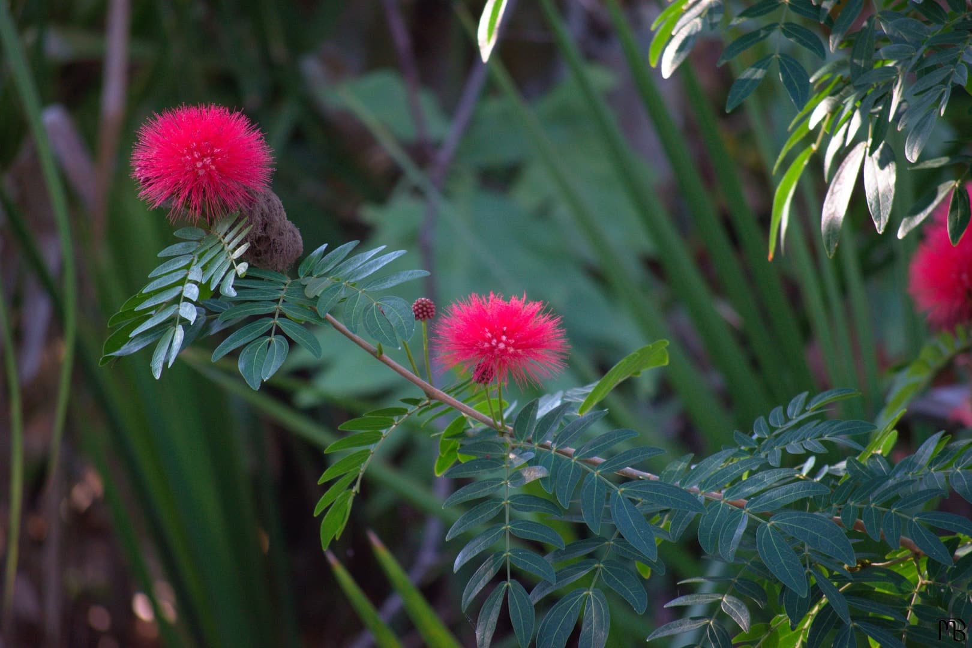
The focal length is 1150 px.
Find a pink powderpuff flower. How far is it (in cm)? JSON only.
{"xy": [200, 161], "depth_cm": 47.0}
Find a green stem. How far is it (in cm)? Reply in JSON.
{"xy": [426, 351], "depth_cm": 48.1}
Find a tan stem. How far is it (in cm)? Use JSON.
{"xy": [563, 451], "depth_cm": 49.4}
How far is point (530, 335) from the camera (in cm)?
49.4
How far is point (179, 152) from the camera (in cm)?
47.4
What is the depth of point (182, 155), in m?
0.474
